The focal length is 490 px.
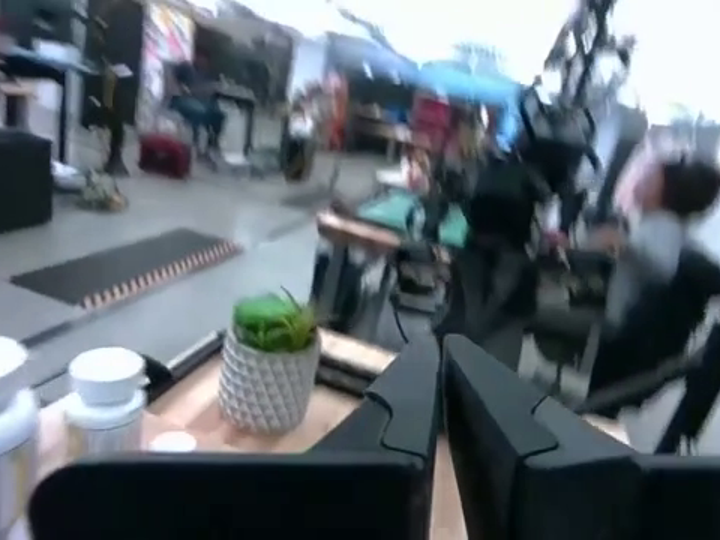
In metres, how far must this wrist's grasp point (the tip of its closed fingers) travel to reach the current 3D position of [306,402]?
0.628

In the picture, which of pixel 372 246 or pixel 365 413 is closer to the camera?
pixel 365 413

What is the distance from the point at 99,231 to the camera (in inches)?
138.55

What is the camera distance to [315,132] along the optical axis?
5338mm

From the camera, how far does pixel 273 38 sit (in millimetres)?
5206

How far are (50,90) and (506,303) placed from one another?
14.669 feet

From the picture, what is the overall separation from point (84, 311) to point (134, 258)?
0.747m

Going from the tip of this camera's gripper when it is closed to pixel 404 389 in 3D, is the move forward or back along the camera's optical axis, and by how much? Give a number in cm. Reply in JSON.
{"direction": "back", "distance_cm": 3.2}

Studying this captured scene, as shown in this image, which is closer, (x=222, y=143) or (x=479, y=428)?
(x=479, y=428)

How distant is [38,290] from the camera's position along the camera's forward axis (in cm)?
261.6

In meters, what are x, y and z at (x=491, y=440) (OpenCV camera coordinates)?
(0.019, 0.024, 0.068)

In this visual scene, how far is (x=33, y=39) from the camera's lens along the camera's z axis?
3.655 m

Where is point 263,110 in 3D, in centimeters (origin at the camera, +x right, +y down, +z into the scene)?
(-104.9, -175.5, 545.7)

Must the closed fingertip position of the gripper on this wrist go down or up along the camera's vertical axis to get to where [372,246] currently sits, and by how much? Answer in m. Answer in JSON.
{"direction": "up", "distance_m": 0.106}

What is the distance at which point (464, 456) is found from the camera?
0.273 feet

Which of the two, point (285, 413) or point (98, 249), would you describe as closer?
point (285, 413)

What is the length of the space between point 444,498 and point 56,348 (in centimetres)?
210.6

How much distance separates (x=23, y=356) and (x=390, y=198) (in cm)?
200.0

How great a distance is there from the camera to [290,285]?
3.366 m

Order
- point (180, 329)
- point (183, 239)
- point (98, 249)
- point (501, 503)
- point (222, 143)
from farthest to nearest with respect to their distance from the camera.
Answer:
point (222, 143), point (183, 239), point (98, 249), point (180, 329), point (501, 503)

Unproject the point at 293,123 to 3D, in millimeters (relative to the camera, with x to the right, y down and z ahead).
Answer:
(-716, -1596, 5399)

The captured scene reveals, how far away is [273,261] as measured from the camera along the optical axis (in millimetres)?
3678

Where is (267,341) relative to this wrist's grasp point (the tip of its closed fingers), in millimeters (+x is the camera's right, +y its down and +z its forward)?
(-139, 73, 540)

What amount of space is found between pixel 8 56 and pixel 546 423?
14.463 ft

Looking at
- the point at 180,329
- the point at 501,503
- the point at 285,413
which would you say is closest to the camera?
the point at 501,503

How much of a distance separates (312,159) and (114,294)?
315.9 cm

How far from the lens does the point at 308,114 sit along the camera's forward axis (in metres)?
5.303
